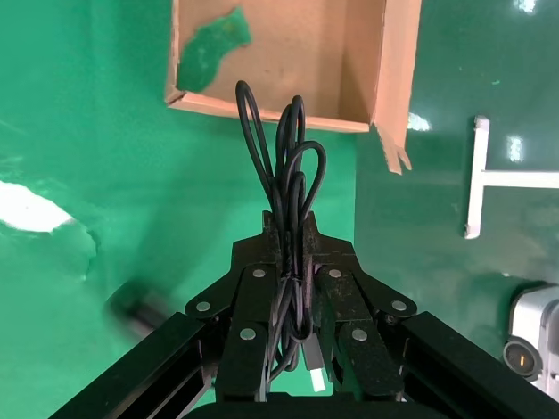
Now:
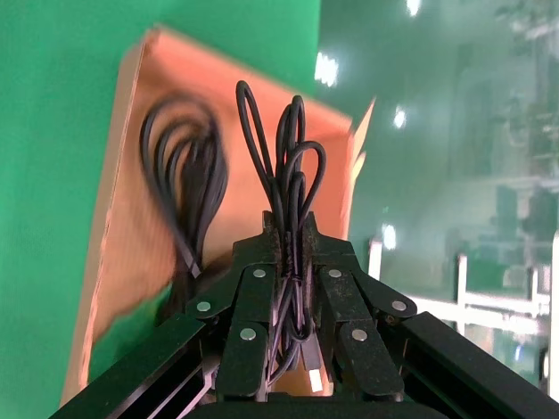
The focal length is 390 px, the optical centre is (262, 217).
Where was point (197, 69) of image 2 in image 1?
out of view
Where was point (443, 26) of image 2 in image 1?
out of view
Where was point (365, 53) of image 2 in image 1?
out of view
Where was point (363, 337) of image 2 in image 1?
on the gripper
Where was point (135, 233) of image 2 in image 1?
out of view
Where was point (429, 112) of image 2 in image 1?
out of view
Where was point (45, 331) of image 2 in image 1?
[159, 25]
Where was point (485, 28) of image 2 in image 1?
out of view
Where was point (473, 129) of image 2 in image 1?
out of view
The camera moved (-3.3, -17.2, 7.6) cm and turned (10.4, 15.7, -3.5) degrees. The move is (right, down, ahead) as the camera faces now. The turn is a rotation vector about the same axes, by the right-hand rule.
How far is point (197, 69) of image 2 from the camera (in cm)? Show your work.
Match in image 1: out of view, so can't triangulate
Depth ≈ 26.3 cm
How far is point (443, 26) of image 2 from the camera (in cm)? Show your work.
Match in image 1: out of view, so can't triangulate
Depth ≈ 196.9 cm
